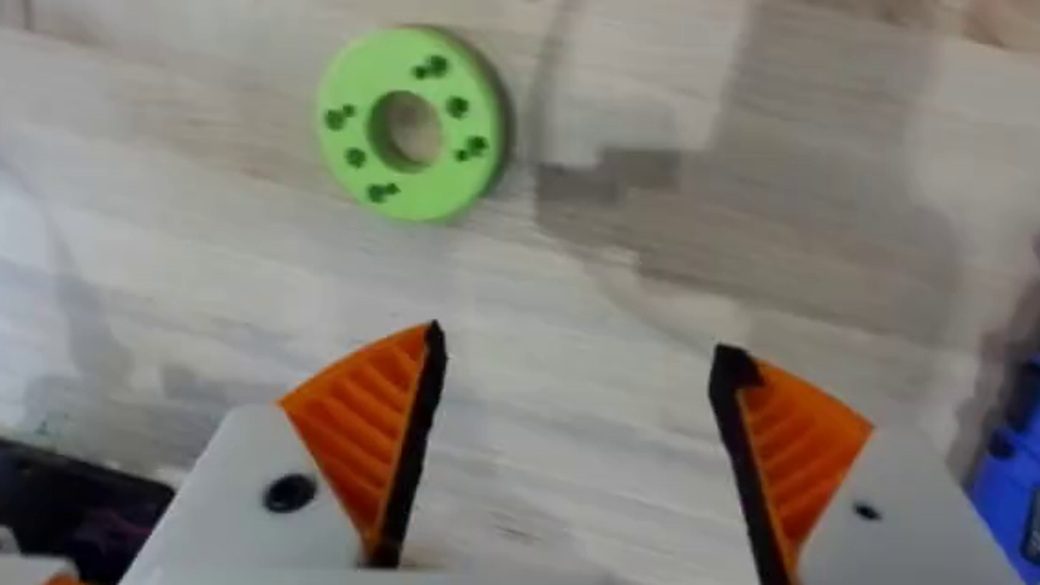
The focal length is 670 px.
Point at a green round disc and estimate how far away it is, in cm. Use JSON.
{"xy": [409, 61], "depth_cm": 29.5}
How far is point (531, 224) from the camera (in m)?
0.340
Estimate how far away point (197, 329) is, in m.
0.408
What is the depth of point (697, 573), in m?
0.428
